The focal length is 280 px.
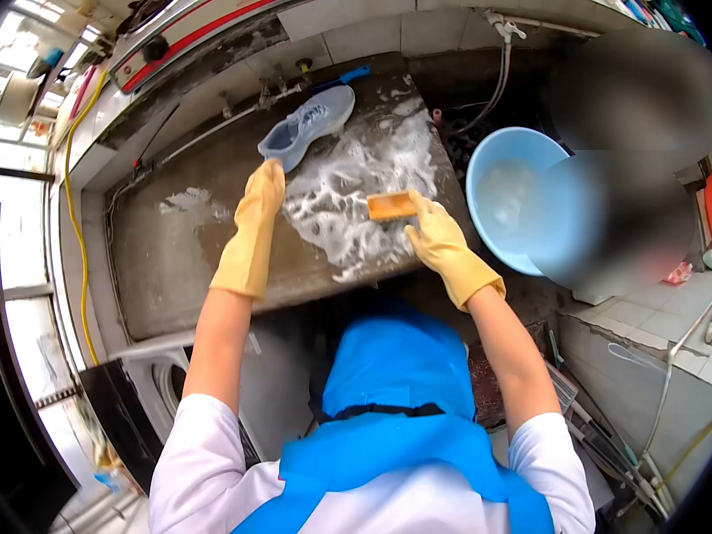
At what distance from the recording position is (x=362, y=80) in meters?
0.62

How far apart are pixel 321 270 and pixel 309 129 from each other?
33.1 centimetres

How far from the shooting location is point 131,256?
0.74 metres

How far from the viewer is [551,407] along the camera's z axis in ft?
0.76

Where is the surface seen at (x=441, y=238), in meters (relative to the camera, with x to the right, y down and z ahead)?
(0.145, -0.048, 0.448)

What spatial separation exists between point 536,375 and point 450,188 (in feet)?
1.57

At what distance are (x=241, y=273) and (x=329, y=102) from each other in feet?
1.54

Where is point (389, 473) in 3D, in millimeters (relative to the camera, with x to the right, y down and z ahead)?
(31, 178, 185)

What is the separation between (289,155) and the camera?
59.9cm

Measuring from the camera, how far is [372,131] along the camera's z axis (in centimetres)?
63.3

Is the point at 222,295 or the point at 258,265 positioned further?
the point at 258,265

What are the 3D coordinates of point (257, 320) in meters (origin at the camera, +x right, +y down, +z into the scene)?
(-0.303, 0.168, 0.799)

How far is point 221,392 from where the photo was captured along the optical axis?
27.6 centimetres

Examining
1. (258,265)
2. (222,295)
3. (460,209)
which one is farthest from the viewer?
(460,209)

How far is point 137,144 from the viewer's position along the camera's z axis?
1.827 feet

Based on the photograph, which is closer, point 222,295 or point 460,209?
point 222,295

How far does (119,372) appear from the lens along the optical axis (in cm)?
54.6

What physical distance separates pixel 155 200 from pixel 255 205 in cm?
60.3

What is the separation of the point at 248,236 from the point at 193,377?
0.21m

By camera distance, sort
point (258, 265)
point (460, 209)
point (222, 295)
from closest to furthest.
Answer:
point (222, 295) → point (258, 265) → point (460, 209)

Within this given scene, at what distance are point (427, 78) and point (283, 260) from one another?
73.0cm

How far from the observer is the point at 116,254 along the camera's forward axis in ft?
2.40
